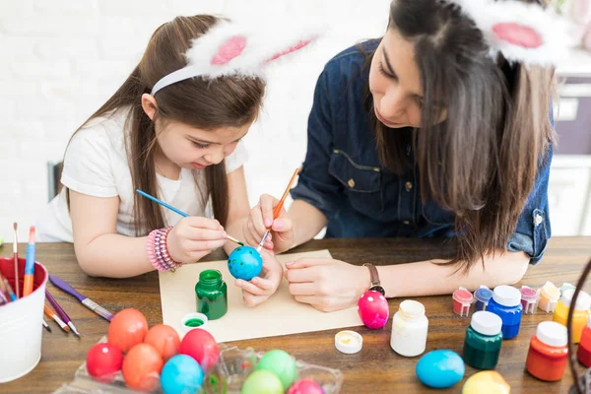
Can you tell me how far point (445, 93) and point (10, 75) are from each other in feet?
5.99

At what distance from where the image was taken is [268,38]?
3.21ft

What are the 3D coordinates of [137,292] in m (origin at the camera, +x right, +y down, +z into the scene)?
(-0.28, 0.17, 1.01)

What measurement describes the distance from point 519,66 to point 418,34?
0.51 ft

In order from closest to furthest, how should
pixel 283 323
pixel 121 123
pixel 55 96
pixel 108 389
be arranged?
pixel 108 389, pixel 283 323, pixel 121 123, pixel 55 96

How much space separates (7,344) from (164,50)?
1.91 feet

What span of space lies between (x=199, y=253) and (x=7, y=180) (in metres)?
1.58

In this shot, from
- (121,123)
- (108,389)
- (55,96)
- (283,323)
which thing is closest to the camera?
(108,389)

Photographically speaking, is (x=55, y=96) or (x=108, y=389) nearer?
(x=108, y=389)

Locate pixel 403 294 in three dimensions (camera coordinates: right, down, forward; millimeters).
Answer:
(198, 178, 1032)

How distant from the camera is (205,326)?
923mm

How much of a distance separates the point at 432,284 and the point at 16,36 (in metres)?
1.77

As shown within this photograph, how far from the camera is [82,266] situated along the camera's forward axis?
1045 mm

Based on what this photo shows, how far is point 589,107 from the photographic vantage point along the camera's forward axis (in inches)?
86.2

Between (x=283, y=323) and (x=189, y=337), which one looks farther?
(x=283, y=323)

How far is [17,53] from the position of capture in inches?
81.0

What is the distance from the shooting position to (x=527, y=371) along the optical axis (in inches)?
33.6

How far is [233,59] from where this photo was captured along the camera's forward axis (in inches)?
37.8

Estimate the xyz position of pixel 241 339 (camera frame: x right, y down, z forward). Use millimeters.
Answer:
(-86, 229, 906)

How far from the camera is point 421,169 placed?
0.89 metres

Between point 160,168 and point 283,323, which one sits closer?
point 283,323

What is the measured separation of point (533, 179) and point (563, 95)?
1401mm

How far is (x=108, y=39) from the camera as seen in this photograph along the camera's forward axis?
2.08m
